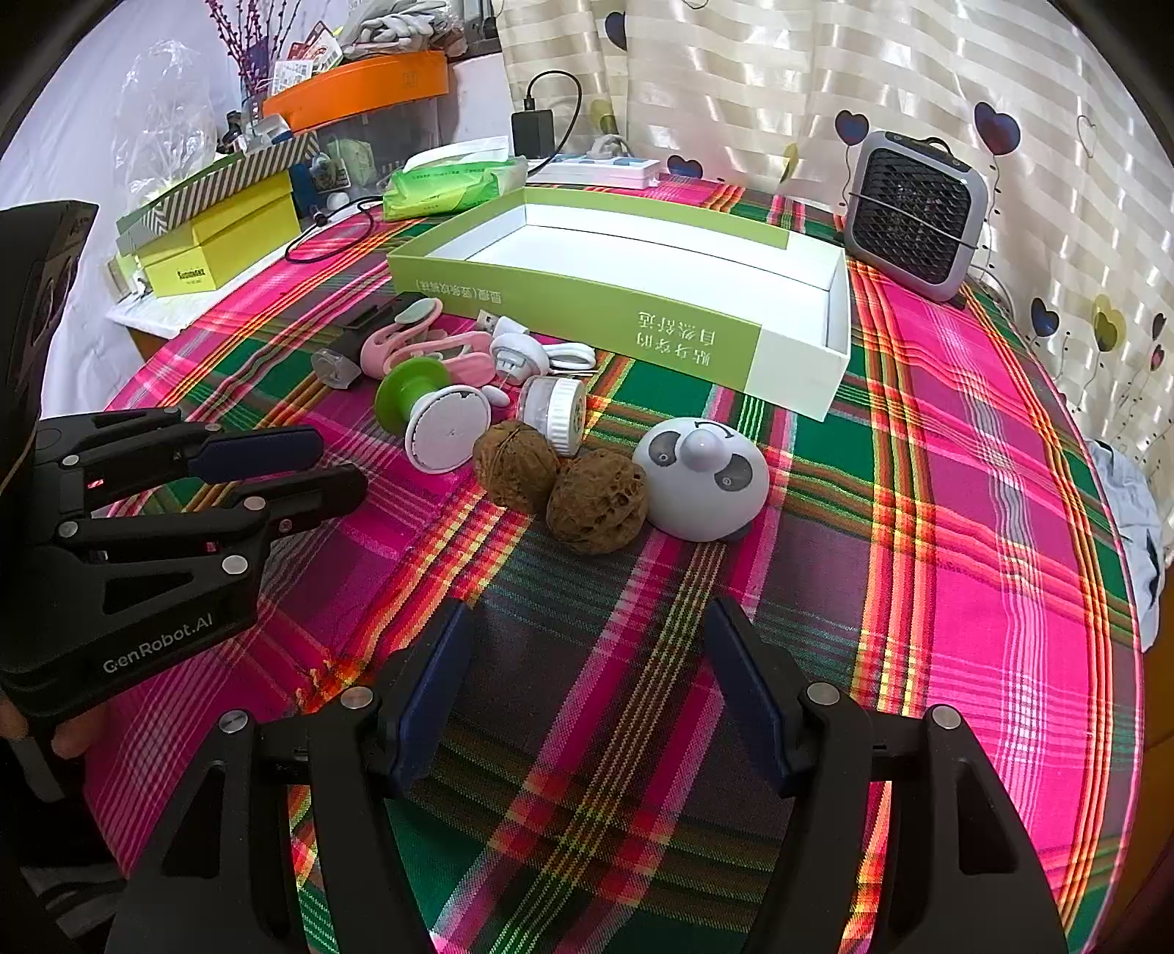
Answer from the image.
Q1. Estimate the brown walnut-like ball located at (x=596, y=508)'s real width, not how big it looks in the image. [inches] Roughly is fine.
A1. 1

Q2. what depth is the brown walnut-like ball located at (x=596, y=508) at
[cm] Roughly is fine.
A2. 12

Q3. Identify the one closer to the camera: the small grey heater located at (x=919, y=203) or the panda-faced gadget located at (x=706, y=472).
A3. panda-faced gadget

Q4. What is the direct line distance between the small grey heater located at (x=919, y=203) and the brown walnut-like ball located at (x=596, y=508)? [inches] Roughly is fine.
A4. 14

